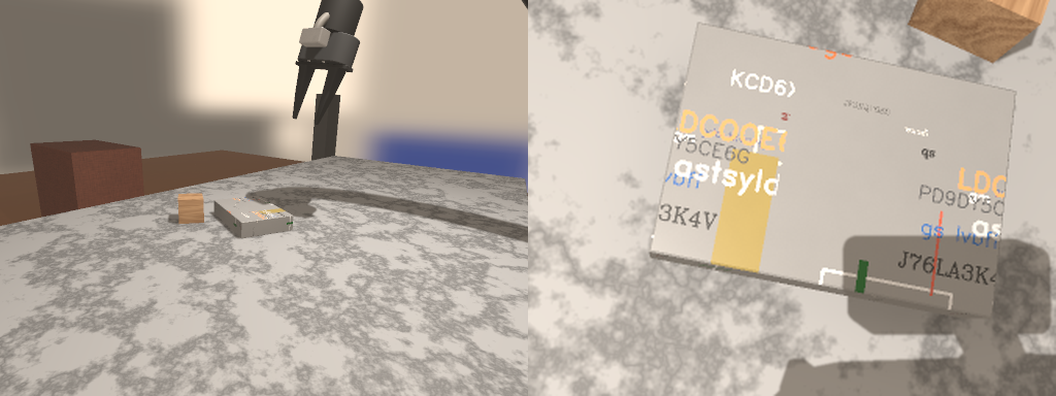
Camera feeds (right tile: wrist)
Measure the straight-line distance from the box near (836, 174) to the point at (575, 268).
12.0 cm
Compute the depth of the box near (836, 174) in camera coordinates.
29.7 cm
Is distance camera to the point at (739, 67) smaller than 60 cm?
yes
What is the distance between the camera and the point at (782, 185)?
29.2 cm
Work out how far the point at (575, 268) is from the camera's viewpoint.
30.1 cm
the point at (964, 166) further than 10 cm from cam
yes
